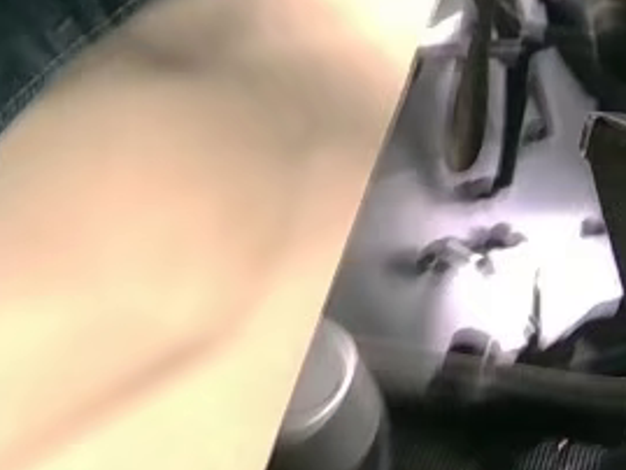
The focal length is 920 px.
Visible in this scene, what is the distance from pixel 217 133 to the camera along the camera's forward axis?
276mm

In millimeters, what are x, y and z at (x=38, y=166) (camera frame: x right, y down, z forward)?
(-70, -17, 227)

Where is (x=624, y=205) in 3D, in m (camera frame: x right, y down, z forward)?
(0.033, -0.003, 0.100)

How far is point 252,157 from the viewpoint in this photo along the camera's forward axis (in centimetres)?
28.5

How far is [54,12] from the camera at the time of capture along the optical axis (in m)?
0.218

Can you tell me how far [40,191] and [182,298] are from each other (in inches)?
1.97

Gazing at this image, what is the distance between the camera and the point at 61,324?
22.2 centimetres

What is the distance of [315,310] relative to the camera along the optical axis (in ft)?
0.961

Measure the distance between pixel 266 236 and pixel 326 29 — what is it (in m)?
0.090

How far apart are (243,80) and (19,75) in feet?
0.295

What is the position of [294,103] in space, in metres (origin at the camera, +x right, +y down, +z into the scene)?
(-0.007, -0.044, 0.306)

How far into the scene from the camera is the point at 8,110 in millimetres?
206

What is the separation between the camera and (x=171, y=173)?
0.258m

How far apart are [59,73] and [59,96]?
1.5 centimetres

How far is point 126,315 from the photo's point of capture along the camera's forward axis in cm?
23.7

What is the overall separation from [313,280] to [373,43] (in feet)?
0.348

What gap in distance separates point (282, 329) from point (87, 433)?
0.248ft

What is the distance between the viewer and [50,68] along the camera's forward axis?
212 millimetres
